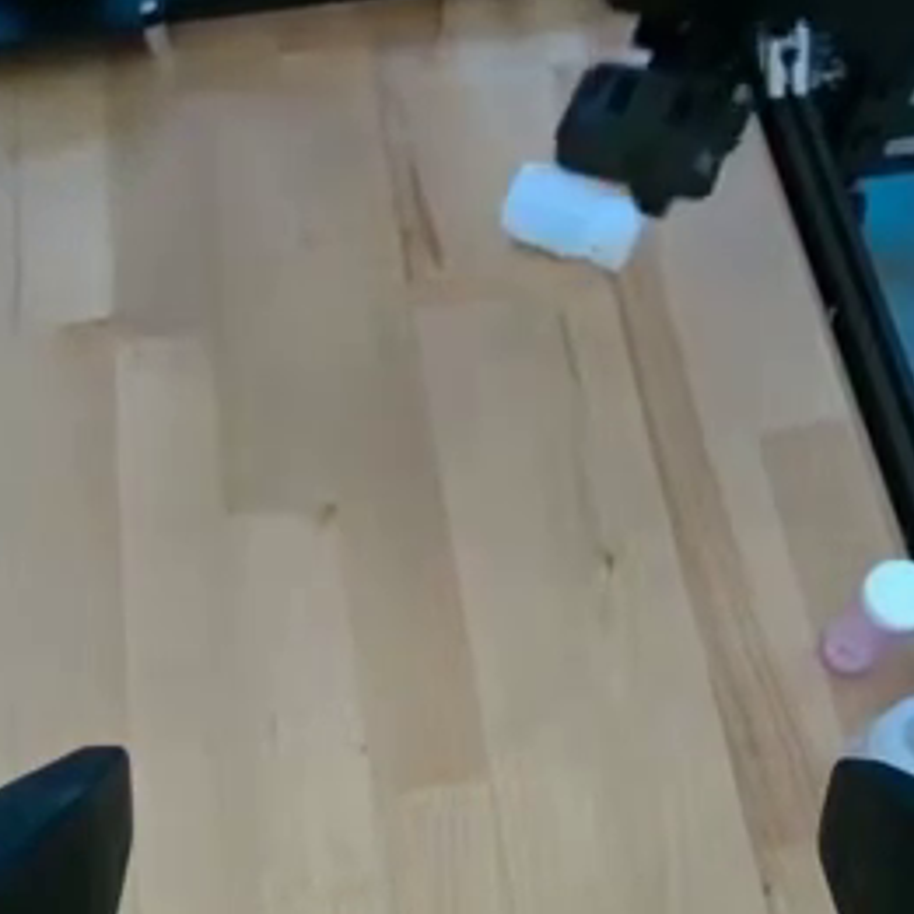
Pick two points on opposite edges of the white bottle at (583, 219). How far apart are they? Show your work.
True size: about 6.8 cm
Opposite edges: (504, 194), (638, 236)
Size in pixels = sqrt((638 - 504)^2 + (236 - 194)^2) = 140 px
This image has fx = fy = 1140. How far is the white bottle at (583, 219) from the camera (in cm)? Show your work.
Distance from the camera = focal length * true size / size in pixels = 1140 * 6.8 / 140 = 55.4 cm
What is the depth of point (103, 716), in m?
0.46
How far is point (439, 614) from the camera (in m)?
0.47
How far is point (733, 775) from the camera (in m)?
0.44
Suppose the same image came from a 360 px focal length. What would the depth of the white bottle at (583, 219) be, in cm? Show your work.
Distance from the camera = focal length * true size / size in pixels = 360 * 6.8 / 140 = 17.5 cm
